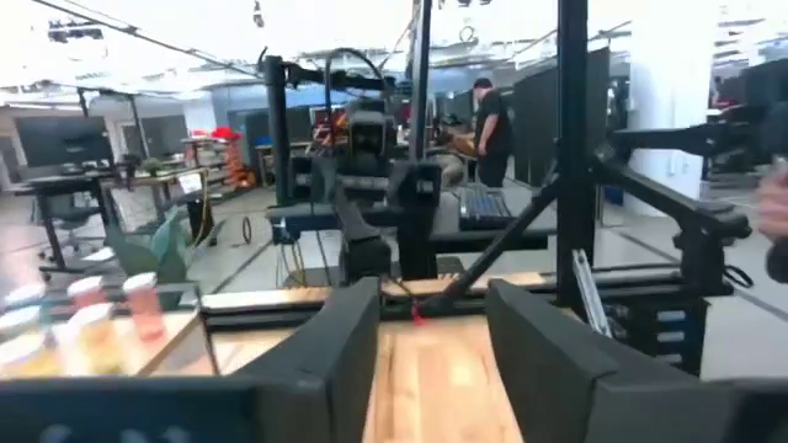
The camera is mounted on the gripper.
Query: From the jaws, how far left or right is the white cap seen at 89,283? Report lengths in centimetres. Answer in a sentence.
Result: To line the gripper up with the white cap seen at 89,283, it needs to move 32.4 centimetres to the left.
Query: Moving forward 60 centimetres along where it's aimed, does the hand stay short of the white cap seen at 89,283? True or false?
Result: False
